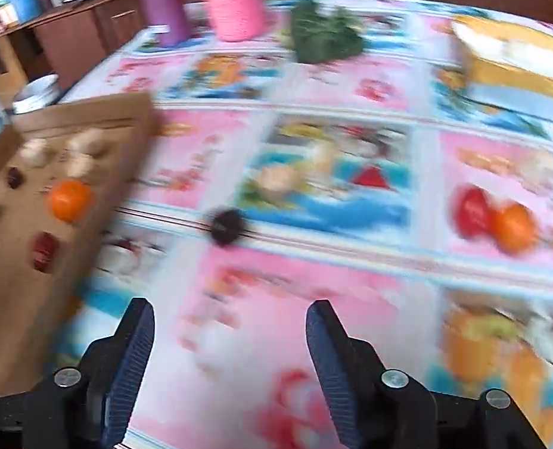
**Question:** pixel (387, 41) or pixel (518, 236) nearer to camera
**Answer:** pixel (518, 236)

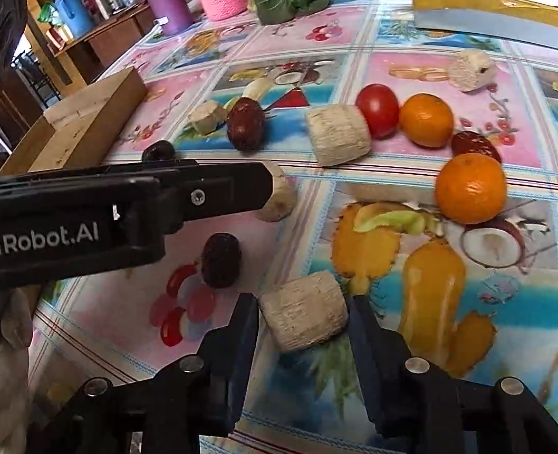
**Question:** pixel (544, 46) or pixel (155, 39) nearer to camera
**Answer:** pixel (544, 46)

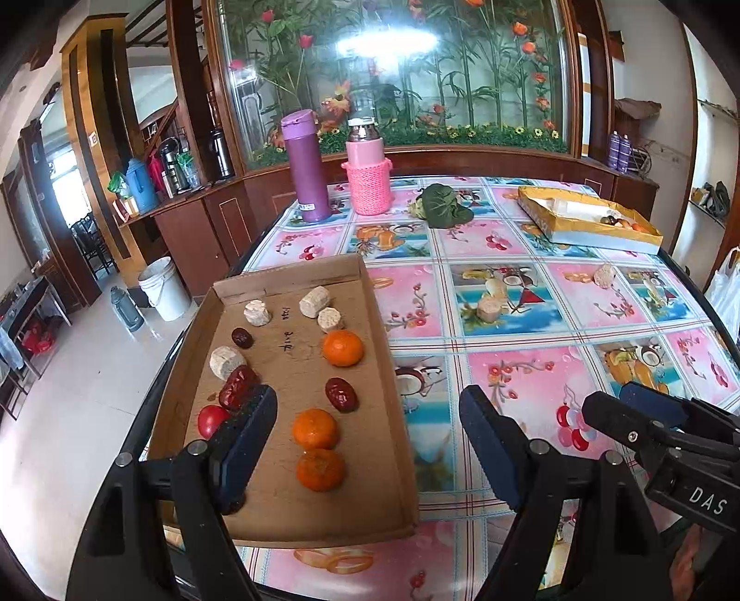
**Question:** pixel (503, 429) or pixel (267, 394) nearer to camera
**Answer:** pixel (503, 429)

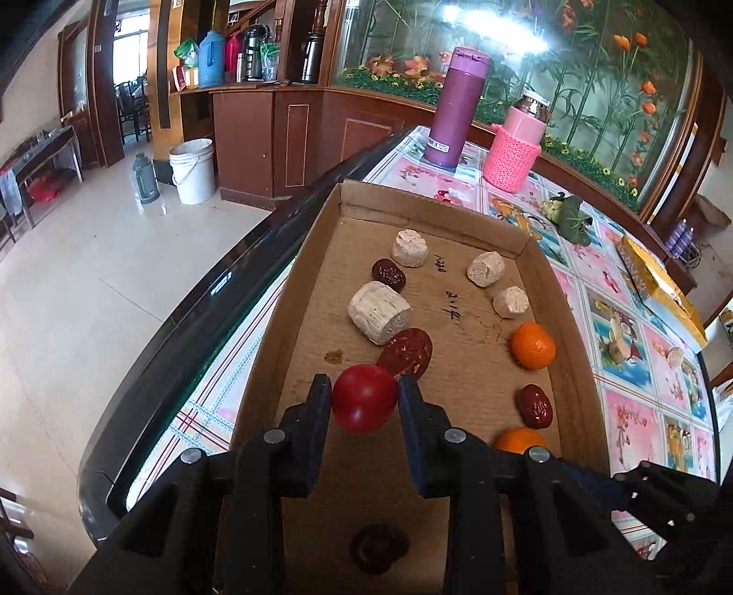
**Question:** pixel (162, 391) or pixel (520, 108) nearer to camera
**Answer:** pixel (162, 391)

